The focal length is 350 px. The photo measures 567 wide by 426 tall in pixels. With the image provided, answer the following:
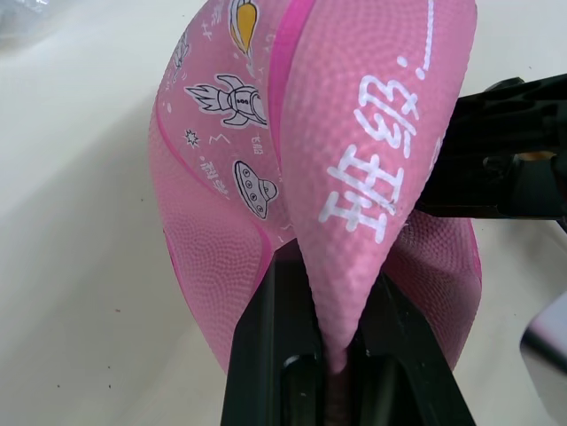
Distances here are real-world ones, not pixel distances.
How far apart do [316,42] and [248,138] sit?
0.045 metres

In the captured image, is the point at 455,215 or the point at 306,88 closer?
the point at 306,88

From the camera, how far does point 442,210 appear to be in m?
0.117

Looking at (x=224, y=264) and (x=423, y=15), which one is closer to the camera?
(x=423, y=15)

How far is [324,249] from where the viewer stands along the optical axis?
0.058 m

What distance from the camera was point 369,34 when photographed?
6.3cm

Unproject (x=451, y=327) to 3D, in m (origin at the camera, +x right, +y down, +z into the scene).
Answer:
(0.058, 0.040, 0.118)

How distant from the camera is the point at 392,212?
0.195ft

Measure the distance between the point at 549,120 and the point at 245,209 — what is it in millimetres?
93

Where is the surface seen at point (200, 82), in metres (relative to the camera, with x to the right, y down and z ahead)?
(-0.025, -0.040, 0.108)

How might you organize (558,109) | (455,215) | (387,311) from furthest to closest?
(455,215), (558,109), (387,311)

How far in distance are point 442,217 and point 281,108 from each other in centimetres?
8.2

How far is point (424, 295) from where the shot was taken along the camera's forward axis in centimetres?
11.3

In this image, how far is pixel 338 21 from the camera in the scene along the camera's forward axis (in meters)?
0.064

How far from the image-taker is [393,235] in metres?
0.061

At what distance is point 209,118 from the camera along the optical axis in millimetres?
112

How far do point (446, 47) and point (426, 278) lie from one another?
0.074 meters
